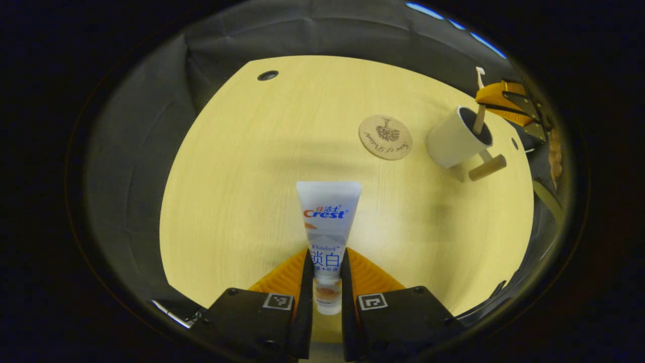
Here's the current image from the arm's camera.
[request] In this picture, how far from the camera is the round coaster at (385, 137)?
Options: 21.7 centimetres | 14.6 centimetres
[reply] 21.7 centimetres
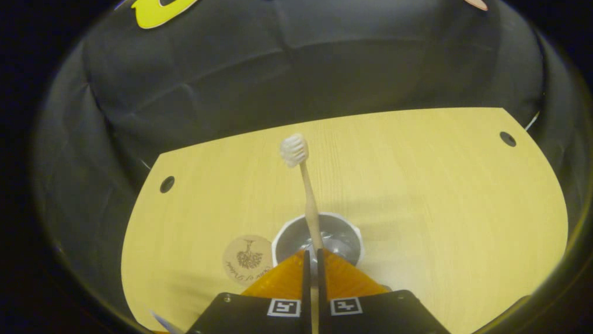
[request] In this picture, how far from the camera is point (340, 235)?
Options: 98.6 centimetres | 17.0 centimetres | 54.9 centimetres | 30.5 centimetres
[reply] 17.0 centimetres
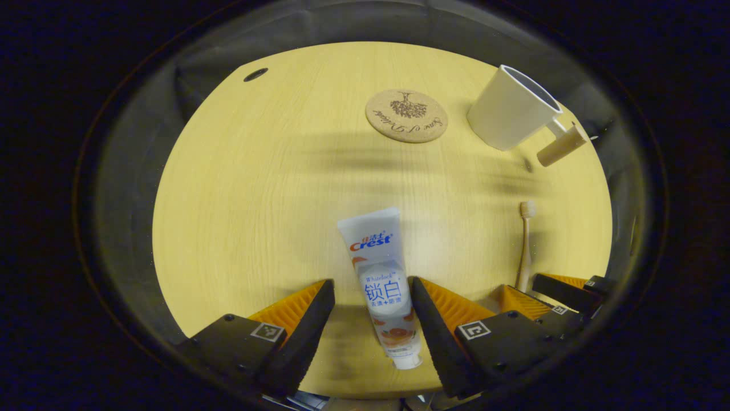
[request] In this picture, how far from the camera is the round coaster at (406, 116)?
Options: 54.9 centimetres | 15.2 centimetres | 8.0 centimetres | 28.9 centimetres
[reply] 15.2 centimetres
